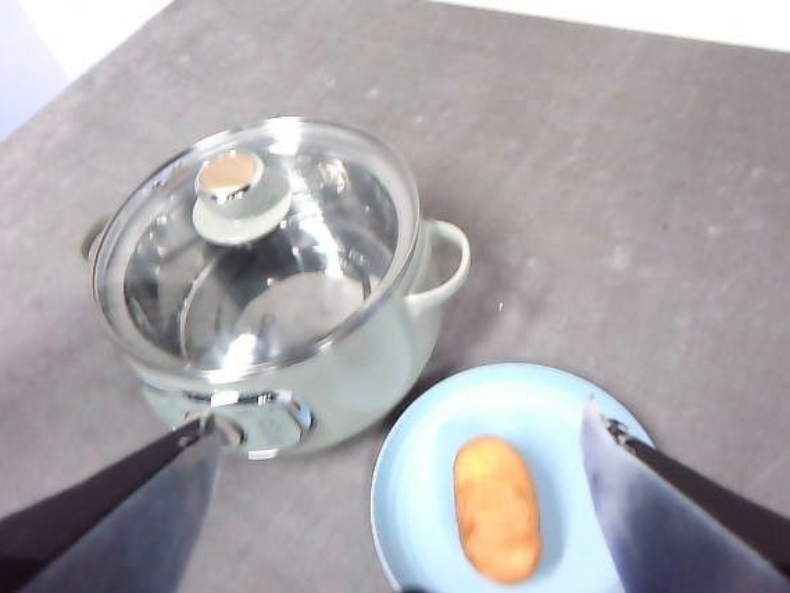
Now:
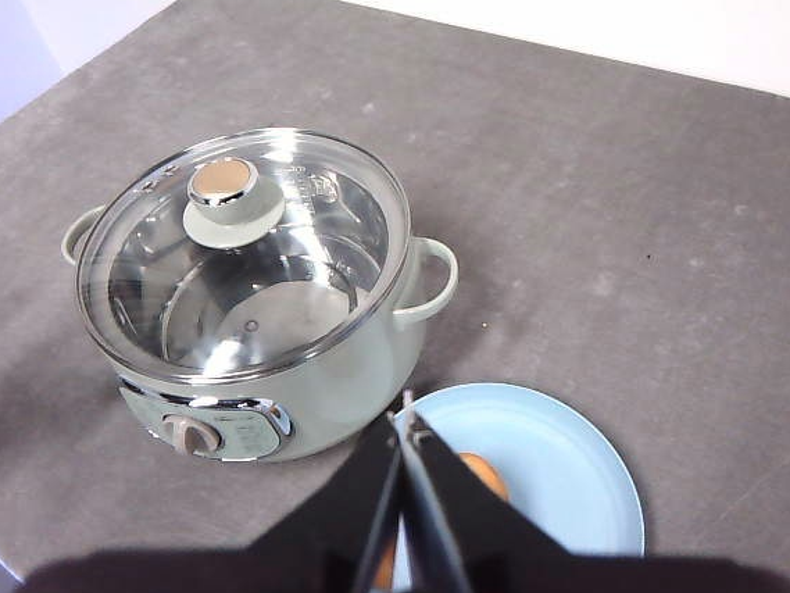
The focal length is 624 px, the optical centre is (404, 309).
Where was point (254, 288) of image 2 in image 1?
[268, 282]
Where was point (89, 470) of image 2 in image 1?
hidden
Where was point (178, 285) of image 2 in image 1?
[193, 283]
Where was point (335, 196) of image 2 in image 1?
[343, 184]
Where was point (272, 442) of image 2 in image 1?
[294, 434]
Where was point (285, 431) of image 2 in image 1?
[306, 422]
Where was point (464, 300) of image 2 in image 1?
[478, 282]
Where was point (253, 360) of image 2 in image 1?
[271, 353]
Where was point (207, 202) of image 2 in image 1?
[215, 198]
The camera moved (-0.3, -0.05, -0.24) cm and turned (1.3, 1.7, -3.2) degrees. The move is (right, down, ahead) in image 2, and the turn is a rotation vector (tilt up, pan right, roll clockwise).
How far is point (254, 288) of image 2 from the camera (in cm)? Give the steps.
In image 1: (268, 282)
Lens distortion: small
Corrected for the turn = (268, 282) rotated by (-1.3, -1.7, 3.2) degrees = (250, 288)
Shift in x = 250 − 254 = -4 px, too small to triangulate
Depth ≈ 57.0 cm
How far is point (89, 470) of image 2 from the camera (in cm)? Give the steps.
In image 1: hidden, so can't triangulate
Depth ≈ 50.1 cm
